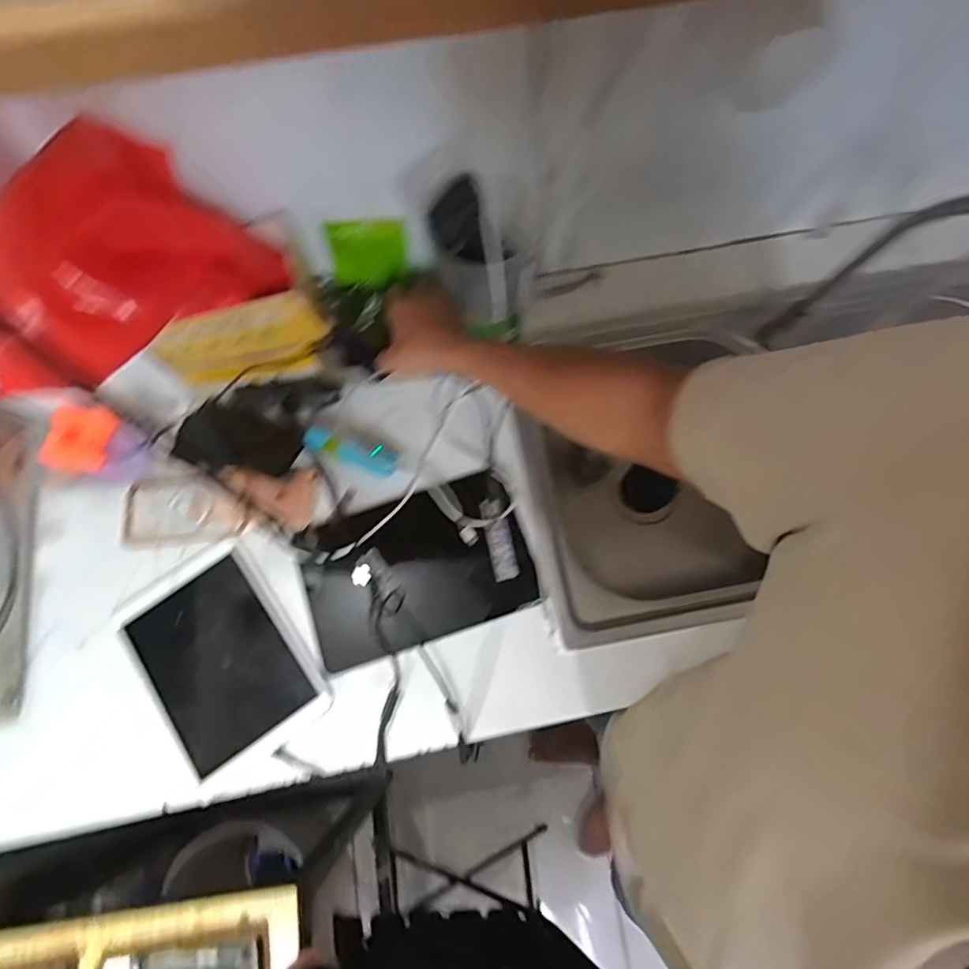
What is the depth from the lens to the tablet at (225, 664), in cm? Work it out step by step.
Edge pixels: (186, 567), (283, 744)
Physical size parallel to the image plane ≈ 24.2 cm
Size in the image = √((283 − 186)² + (744 − 567)²) = 202 px
Focal length ≈ 550 px
Depth = focal length × physical size / size in the image = 550 × 24.2 / 202 = 65.9 cm
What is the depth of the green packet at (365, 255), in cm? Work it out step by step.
Edge pixels: (324, 238), (408, 239)
Physical size parallel to the image plane ≈ 10.4 cm
Size in the image = √((408 − 324)² + (239 − 238)²) = 84 px
Depth = focal length × physical size / size in the image = 550 × 10.4 / 84 = 68.1 cm
